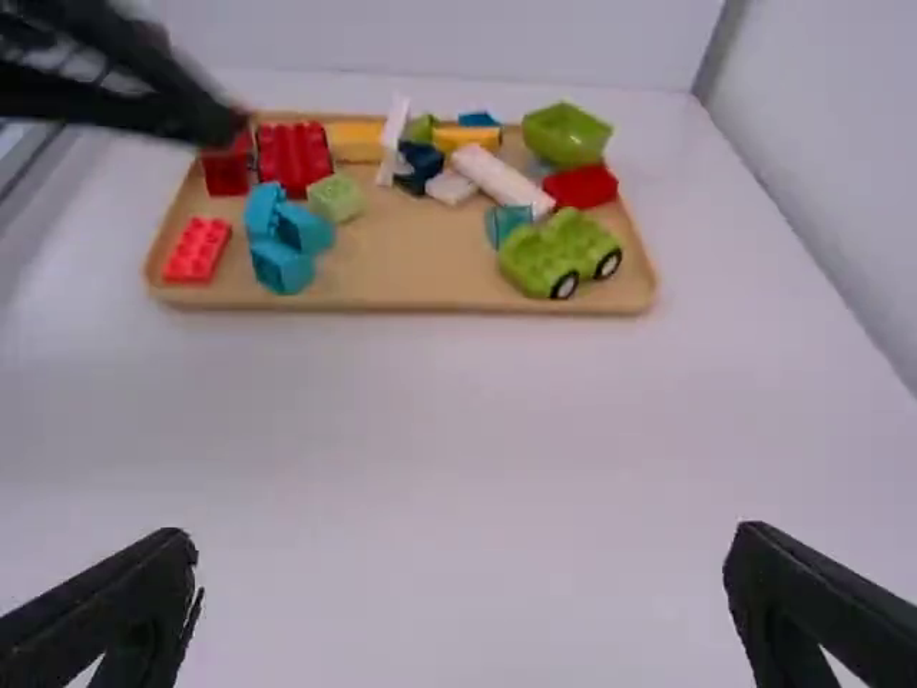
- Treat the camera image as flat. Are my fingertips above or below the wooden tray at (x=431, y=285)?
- below
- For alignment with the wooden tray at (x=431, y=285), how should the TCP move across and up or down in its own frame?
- 0.9 inches left, then 2.7 inches down
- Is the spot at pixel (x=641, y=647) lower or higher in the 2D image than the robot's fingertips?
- lower
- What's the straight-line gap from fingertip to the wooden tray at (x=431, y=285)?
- 13.4 inches
